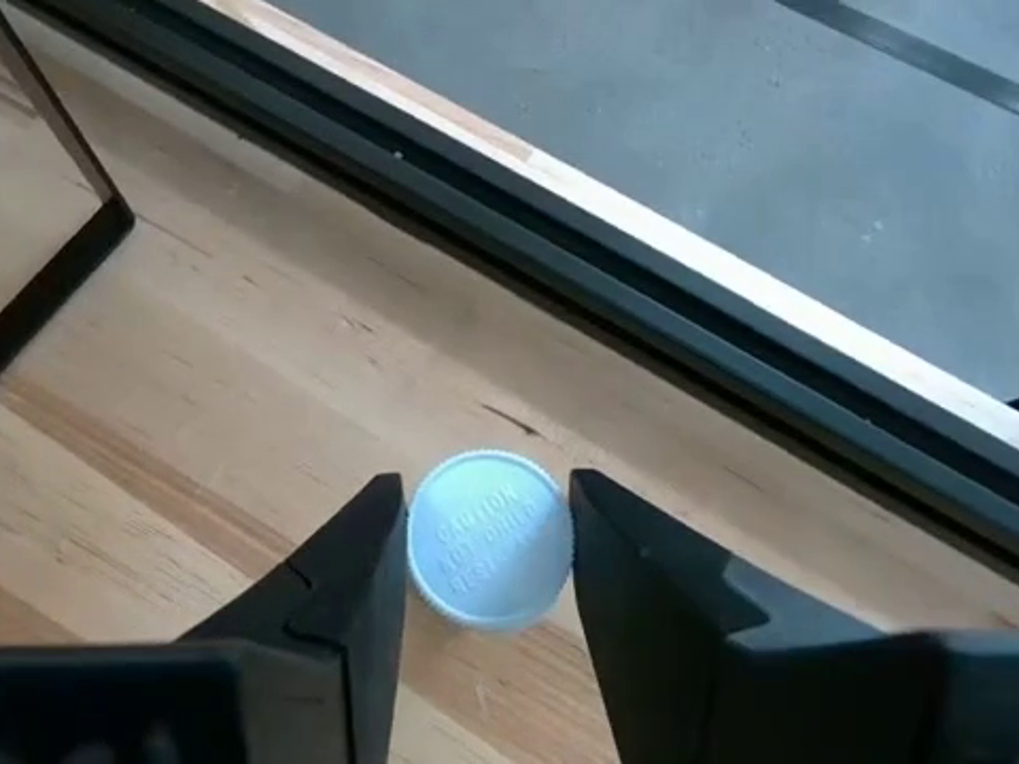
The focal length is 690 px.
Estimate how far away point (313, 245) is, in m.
0.185
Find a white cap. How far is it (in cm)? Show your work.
Location: (491, 533)
Endpoints: (490, 450), (490, 629)
Apparent size = 629 - 450 = 179 px
True size ~ 2.6 cm
Distance = focal length * true size / apparent size = 690 * 2.6 / 179 = 10.0 cm
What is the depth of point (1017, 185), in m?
1.216
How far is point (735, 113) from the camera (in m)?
1.238
